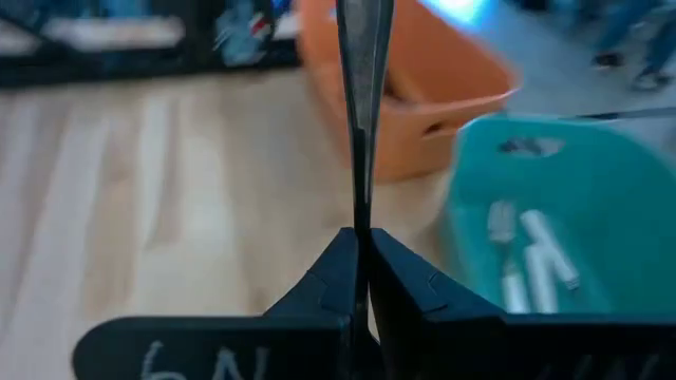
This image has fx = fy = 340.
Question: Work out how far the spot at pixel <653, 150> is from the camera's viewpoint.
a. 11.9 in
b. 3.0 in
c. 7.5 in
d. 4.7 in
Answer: a

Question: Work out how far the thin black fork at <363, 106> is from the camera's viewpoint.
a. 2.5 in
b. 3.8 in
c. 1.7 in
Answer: b

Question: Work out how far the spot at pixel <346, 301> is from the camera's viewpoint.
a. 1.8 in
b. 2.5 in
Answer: b

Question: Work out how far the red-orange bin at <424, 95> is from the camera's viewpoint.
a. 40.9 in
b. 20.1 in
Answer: b

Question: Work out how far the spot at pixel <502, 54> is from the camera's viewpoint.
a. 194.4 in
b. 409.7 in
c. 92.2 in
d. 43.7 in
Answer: c

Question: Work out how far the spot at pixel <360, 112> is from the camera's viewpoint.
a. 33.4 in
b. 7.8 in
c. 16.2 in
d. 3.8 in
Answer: d

